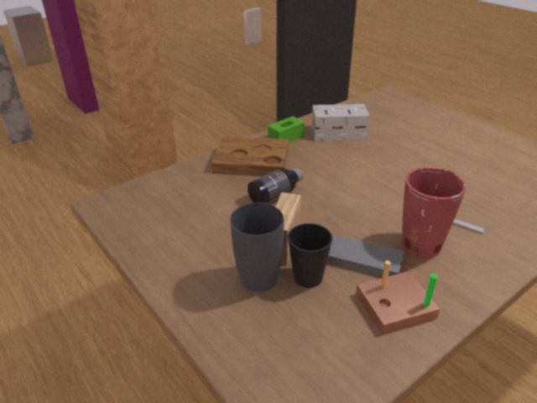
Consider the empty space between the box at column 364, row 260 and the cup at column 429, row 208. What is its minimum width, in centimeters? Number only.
1.6

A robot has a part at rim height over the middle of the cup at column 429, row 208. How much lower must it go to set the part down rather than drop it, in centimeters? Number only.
13.7

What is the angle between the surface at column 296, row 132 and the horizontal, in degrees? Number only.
90

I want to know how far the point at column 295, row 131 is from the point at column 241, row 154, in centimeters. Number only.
17.2

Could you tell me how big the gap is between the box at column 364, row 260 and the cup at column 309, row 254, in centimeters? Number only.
2.0

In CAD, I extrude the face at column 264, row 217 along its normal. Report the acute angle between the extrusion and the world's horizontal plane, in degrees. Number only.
1

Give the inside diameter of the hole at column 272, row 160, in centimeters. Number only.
4.2

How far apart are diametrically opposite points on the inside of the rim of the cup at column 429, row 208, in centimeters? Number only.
9.0

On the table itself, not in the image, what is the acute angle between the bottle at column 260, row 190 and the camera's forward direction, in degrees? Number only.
51

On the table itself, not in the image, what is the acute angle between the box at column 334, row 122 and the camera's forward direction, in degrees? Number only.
89

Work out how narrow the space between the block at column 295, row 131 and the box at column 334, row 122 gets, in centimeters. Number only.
2.3

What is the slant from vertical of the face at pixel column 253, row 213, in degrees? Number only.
1

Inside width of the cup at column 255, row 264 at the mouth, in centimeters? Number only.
8.2

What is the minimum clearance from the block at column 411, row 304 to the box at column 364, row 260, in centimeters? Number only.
0.5

